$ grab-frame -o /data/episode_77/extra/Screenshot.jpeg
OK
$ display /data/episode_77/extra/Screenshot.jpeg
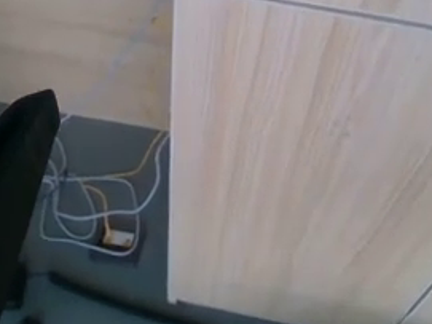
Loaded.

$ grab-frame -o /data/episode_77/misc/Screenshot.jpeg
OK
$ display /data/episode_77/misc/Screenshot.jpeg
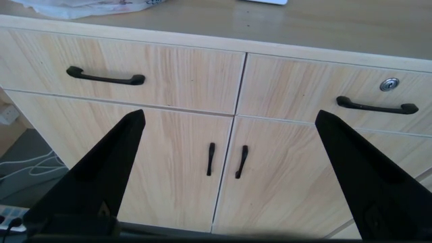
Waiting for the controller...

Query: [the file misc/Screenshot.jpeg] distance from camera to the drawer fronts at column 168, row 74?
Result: 0.349 metres
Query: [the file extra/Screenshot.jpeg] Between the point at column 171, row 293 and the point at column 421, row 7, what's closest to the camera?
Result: The point at column 421, row 7
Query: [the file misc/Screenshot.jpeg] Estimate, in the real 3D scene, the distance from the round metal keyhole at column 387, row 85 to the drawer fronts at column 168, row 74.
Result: 0.332 metres
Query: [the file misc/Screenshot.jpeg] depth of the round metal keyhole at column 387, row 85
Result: 0.339 metres
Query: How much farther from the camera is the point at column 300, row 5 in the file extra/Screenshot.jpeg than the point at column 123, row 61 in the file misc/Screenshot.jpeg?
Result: 0.160 metres
